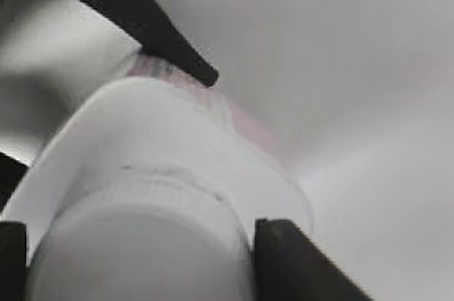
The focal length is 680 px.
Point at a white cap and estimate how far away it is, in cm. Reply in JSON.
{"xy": [141, 289], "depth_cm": 10.8}
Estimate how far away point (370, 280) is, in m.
0.239
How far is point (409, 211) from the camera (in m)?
0.233
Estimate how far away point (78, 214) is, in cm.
11.0
